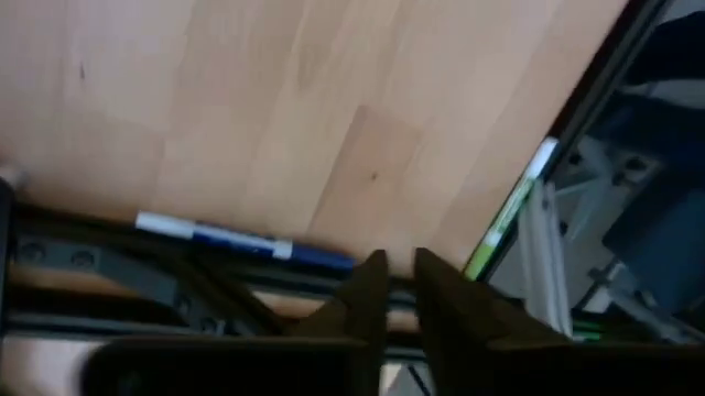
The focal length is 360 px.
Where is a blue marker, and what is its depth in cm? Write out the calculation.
Location: (174, 227)
Opposite edges: (137, 220), (354, 264)
Apparent size = √((354 − 137)² + (264 − 220)²) = 221 px
Actual size ≈ 13.3 cm
Depth = focal length × actual size ÷ apparent size = 360 × 13.3 ÷ 221 = 21.7 cm
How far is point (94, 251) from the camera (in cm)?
17.5
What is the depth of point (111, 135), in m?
0.175
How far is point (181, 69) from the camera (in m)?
0.172
